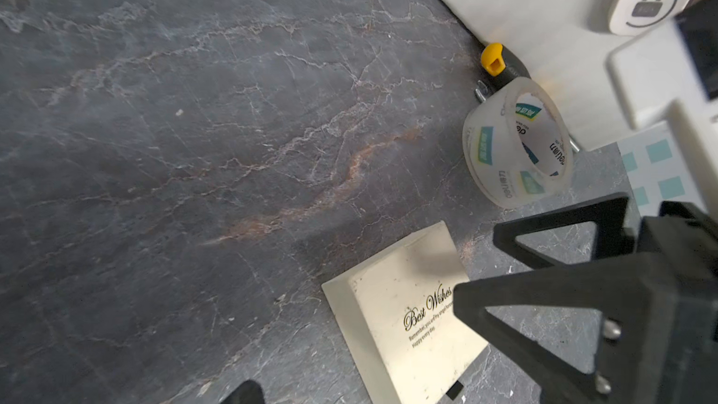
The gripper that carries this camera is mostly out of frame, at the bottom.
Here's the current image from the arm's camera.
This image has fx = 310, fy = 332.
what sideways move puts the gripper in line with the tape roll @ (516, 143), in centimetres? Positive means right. 9.5
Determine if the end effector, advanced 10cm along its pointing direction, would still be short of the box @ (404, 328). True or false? False.
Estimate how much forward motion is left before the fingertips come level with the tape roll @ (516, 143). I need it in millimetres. 192
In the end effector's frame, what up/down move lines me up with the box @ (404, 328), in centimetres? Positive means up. -3.5
